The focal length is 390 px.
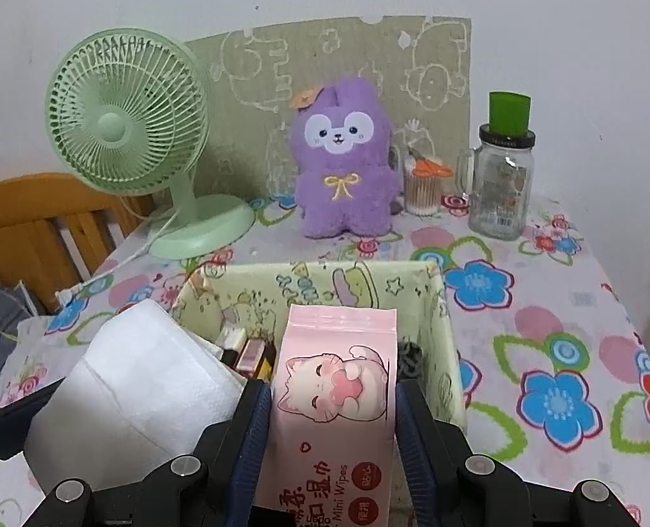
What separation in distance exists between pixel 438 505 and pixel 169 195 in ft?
2.360

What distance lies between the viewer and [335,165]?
48.6 cm

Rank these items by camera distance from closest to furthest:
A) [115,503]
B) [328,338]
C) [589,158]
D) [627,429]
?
[115,503], [328,338], [627,429], [589,158]

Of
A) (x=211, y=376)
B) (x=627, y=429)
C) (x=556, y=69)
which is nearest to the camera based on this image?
(x=211, y=376)

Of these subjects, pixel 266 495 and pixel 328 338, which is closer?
pixel 266 495

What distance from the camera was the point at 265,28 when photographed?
1.646ft

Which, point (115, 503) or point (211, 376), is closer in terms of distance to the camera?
point (115, 503)

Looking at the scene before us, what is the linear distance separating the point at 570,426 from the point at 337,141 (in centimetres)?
41.3

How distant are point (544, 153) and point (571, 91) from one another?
11.3cm

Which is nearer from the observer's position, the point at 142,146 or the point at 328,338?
the point at 328,338

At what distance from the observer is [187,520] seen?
0.061 metres

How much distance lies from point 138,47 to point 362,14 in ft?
1.004

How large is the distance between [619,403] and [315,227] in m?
0.410

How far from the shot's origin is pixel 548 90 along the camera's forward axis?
47.8 cm

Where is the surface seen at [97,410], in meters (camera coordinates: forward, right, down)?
(0.103, -0.073, 0.045)

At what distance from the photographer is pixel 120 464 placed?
94mm

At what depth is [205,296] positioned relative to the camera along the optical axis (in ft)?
1.017

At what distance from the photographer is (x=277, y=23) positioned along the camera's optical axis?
1.625ft

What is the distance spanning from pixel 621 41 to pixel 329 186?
0.516 m

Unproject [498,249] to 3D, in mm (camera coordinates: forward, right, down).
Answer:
(461, 217, -20)

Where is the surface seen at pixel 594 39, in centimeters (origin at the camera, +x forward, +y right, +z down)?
(41.2, 39.6, -34.5)

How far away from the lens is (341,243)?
510 millimetres

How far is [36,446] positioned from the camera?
9.9 cm
